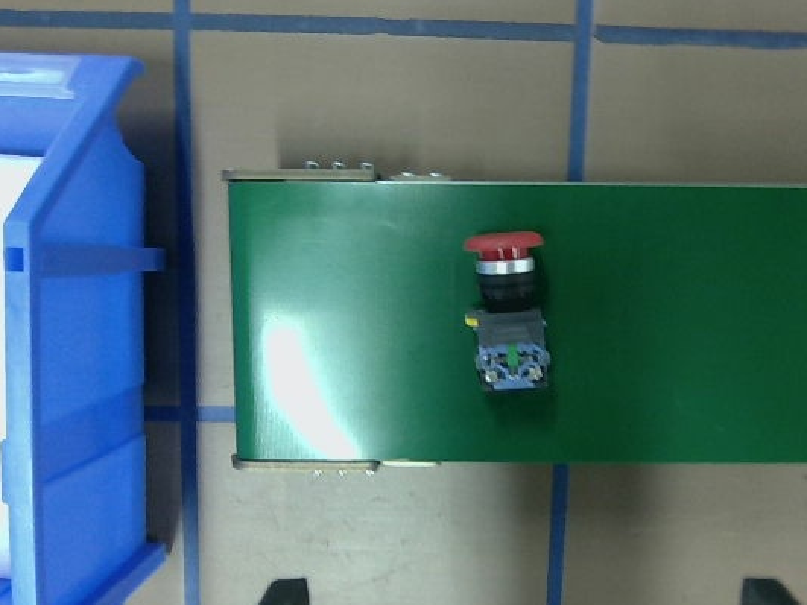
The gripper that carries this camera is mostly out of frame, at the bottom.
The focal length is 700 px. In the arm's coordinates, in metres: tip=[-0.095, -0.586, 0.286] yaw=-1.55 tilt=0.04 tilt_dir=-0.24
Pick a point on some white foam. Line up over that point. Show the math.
White foam: pixel (8, 172)
Going straight down, the gripper lands at: (499, 414)
Offset right in the picture ≈ -0.276 m
Offset up in the picture ≈ 0.140 m
Picture right, in the arm's axes = (cos(yaw), sin(yaw)) = (cos(-1.55), sin(-1.55)) = (0.021, -1.000)
Picture up, in the arm's axes = (-sin(yaw), cos(yaw)) = (1.000, 0.021)
Move = offset right × picture right + offset up × picture up = -0.276 × (0.021, -1.000) + 0.140 × (1.000, 0.021) = (0.134, 0.279) m
Target = tip + move = (-0.095, -0.586) + (0.134, 0.279) = (0.039, -0.307) m
Length of the move = √(0.134² + 0.279²) = 0.310 m
Lined up to begin with (within 0.02 m)? 0.310 ≥ 0.02, so no
